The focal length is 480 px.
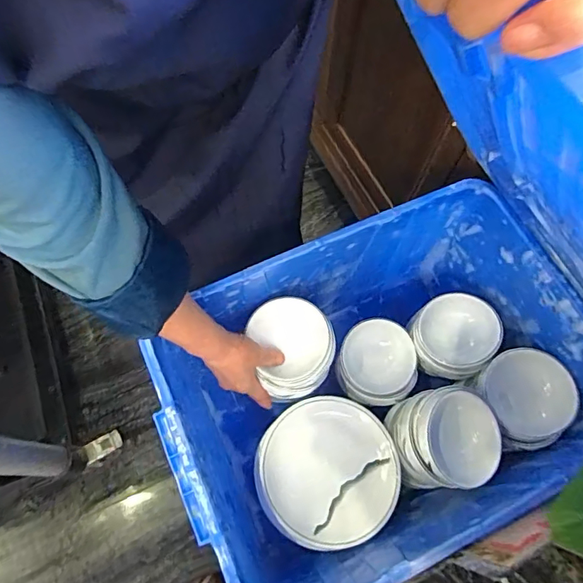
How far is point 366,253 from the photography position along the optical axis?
26.40 inches

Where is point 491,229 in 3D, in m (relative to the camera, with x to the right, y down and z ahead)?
(0.265, -0.082, 0.636)

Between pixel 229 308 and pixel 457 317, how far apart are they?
0.329 meters

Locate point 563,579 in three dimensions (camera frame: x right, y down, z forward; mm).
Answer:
(196, 207, 359)

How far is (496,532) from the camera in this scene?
47.2cm

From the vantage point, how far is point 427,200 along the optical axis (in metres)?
0.599

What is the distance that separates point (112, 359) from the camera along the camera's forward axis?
1.103 meters

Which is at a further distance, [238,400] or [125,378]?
[125,378]

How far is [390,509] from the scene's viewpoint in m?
0.601

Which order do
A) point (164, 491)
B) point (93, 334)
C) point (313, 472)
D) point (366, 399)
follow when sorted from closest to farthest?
1. point (313, 472)
2. point (366, 399)
3. point (164, 491)
4. point (93, 334)

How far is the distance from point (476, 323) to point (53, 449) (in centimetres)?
70.2

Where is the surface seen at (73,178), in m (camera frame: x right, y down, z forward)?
(-0.137, -0.071, 0.292)

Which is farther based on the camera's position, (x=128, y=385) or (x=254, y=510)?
(x=128, y=385)

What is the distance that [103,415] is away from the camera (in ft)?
3.420

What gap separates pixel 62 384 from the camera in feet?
3.053

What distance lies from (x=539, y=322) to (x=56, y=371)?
84.9 cm

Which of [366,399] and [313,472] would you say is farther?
[366,399]

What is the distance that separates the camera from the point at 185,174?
0.605 m

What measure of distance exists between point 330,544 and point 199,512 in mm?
189

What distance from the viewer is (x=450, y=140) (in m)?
0.693

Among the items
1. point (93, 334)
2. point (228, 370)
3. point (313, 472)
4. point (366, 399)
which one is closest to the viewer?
point (228, 370)

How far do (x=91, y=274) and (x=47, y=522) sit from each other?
2.820ft

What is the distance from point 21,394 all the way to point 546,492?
0.861m
